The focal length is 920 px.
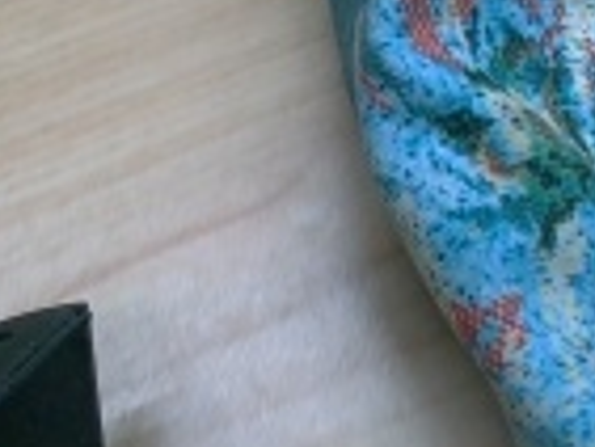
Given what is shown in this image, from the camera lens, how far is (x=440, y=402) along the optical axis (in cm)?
10.5

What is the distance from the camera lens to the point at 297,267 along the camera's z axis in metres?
0.114

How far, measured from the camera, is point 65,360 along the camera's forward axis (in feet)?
0.272

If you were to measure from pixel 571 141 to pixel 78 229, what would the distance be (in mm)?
62

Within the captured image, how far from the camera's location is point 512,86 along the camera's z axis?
90mm

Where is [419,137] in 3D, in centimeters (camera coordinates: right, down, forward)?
(1.3, -0.9, 9.4)

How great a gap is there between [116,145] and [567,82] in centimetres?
5.9

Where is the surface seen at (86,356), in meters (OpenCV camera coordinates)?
(-0.020, 0.013, 0.087)

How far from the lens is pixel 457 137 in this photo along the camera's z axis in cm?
9.3

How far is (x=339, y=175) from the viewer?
12.1 cm

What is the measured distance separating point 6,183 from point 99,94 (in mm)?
18

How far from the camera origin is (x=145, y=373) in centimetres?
10.8

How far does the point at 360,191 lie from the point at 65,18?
0.166ft

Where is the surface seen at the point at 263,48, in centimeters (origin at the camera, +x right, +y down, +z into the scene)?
(-0.4, -2.4, 13.2)

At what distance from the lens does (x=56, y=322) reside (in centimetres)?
8.6

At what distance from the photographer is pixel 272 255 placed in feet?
0.379

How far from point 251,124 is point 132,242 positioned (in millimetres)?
23

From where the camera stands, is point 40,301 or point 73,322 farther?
point 40,301

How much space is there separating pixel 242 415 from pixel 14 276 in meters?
0.034

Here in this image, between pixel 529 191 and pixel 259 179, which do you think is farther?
pixel 259 179

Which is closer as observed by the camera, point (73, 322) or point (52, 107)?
point (73, 322)
